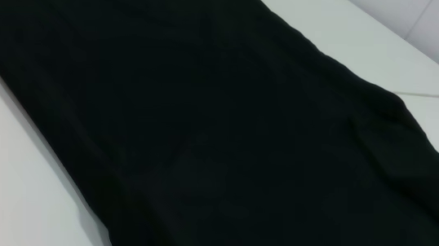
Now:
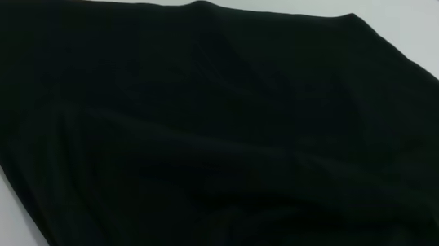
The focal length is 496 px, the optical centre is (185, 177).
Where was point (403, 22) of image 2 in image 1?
[349, 35]
